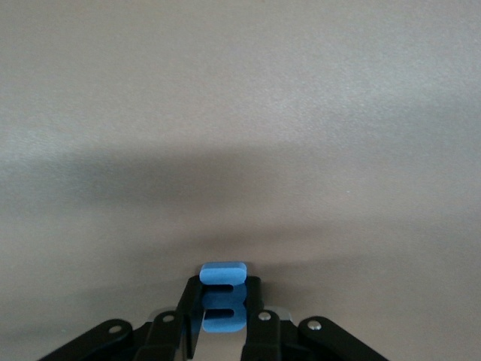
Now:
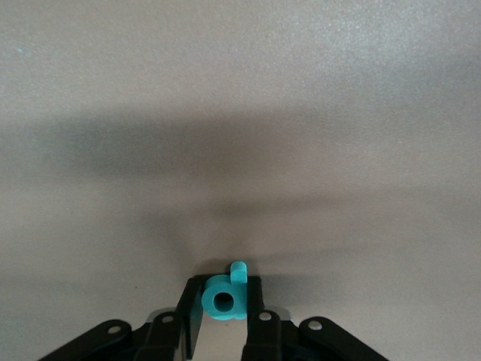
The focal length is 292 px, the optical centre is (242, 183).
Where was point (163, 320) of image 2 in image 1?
on the gripper
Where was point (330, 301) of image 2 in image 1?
out of view
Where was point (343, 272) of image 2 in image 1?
out of view
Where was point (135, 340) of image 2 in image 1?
on the gripper
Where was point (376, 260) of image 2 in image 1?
out of view
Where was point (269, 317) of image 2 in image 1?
on the gripper
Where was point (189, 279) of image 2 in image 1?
on the gripper
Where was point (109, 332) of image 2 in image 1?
on the gripper
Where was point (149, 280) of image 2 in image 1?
out of view
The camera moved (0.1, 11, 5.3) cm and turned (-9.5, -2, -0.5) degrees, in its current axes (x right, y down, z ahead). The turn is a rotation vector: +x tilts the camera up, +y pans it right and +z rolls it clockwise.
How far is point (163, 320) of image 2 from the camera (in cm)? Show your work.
Same point in image 1: it moves with the camera, so can't triangulate
Estimated depth ≈ 11.6 cm
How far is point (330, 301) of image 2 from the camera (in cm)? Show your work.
Same point in image 1: out of view, so can't triangulate
Estimated depth ≈ 15.9 cm
